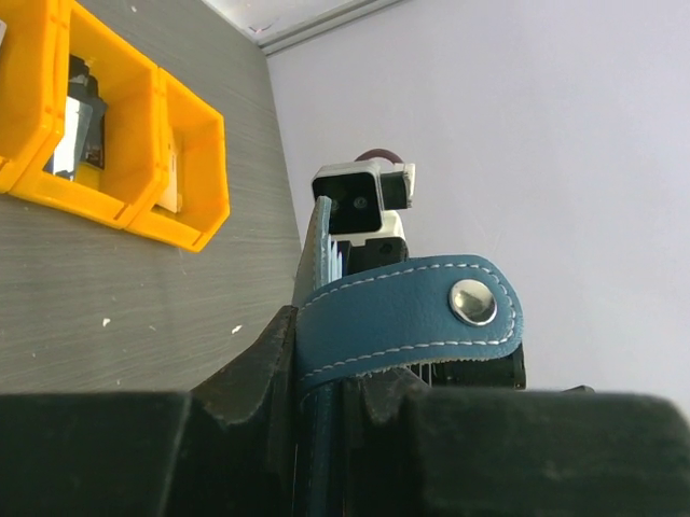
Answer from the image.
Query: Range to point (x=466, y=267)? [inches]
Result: 3.7 inches
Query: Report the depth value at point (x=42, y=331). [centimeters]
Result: 39.3 centimeters
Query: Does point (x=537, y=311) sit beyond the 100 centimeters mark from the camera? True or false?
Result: false
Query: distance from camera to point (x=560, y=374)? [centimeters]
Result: 81.7 centimeters
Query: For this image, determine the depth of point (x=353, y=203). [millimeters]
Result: 287 millimeters
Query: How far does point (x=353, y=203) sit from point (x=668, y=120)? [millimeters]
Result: 734 millimeters
